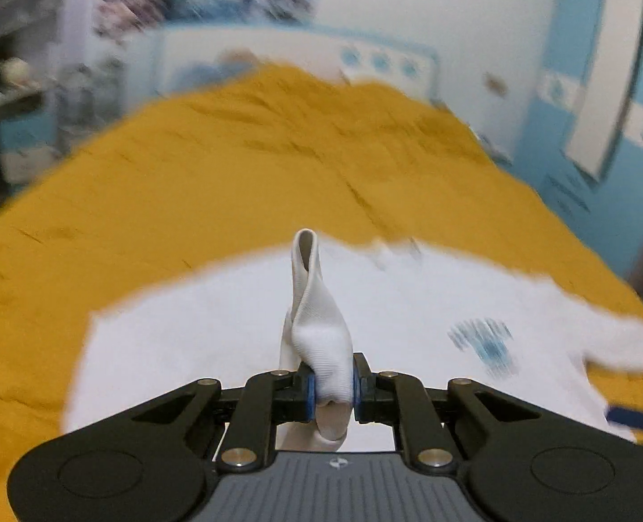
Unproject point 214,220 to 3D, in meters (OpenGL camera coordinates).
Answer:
(-0.184, 0.072, -0.548)

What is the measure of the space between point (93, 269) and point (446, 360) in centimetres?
48.7

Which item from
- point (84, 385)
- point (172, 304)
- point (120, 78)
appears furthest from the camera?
point (120, 78)

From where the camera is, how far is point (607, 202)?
122.3 cm

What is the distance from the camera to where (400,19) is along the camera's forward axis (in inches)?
57.46

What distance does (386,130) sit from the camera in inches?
45.59

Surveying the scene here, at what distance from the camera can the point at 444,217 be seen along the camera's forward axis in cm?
66.2

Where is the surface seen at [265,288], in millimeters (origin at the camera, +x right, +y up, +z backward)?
(-71, -33, -409)

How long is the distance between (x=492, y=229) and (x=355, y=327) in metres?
0.459

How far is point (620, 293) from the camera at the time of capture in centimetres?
53.0

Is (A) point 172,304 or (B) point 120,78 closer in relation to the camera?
(A) point 172,304

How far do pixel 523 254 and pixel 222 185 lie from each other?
646 mm

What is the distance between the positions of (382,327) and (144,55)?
6.652ft

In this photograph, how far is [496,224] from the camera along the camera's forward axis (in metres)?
0.680

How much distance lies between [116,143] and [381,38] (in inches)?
57.62

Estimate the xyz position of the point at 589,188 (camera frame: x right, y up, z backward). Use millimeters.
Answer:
(1442, 424, -1338)

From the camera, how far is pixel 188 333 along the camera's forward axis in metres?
0.335

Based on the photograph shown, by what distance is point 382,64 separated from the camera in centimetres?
159.0

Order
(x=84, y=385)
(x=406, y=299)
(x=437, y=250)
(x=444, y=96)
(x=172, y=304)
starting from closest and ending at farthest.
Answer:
(x=84, y=385)
(x=172, y=304)
(x=406, y=299)
(x=437, y=250)
(x=444, y=96)

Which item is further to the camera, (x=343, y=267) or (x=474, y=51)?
(x=474, y=51)

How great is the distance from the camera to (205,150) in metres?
0.856

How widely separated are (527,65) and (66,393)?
8.226 ft

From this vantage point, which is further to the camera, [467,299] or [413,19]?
[413,19]
